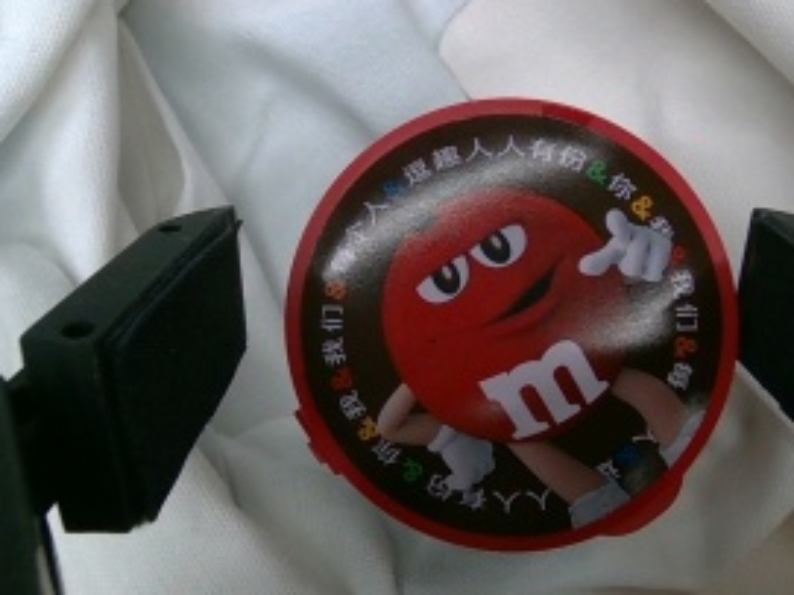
**I'm wondering whether the round red candy tin is less wide than 1 inch.**
no

